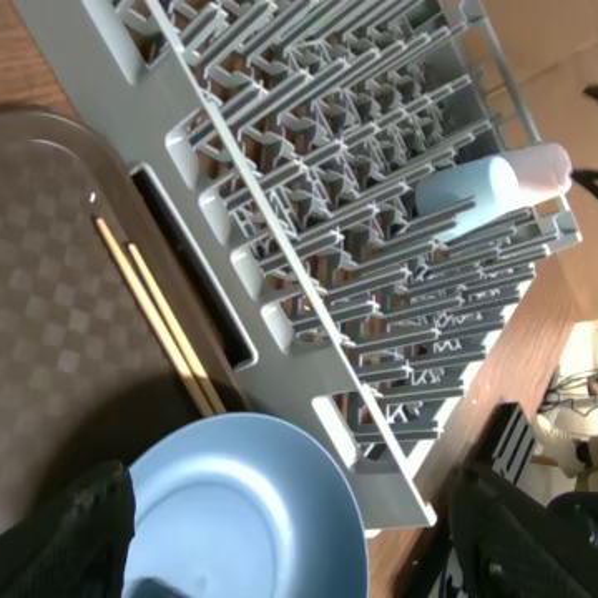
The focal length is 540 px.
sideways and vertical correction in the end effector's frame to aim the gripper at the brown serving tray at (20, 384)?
Left 148 mm / down 95 mm.
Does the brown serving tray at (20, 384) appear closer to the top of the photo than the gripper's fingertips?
Yes.
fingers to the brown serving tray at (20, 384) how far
About 243 mm.
